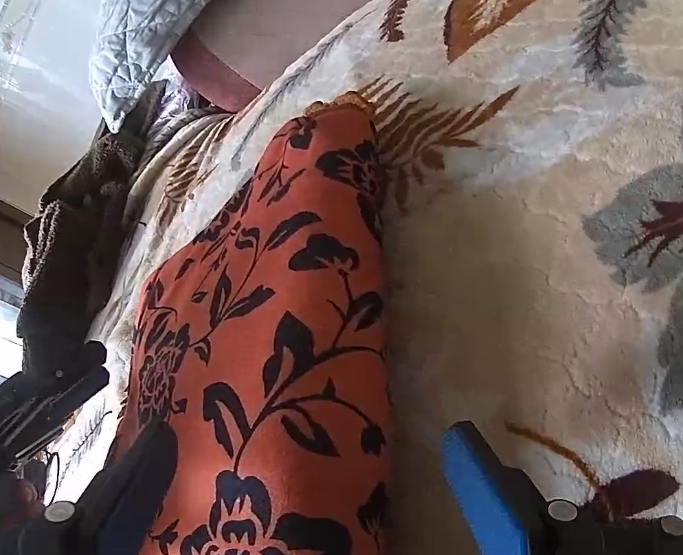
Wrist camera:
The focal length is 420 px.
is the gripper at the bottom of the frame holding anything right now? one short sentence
No, the jaws are open and don't appear to be gripping anything.
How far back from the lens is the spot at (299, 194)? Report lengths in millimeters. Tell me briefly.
Around 207 mm.
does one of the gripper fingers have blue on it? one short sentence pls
Yes, the finger on the right is blue on its inner side.
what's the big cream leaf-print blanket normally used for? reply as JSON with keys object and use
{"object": "cream leaf-print blanket", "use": "covering a bed and keeping people warm"}
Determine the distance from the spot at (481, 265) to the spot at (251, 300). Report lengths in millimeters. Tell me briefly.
~105 mm
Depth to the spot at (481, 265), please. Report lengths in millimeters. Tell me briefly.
It's about 184 mm away.
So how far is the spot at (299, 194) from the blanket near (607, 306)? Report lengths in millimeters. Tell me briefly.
148 mm or so.
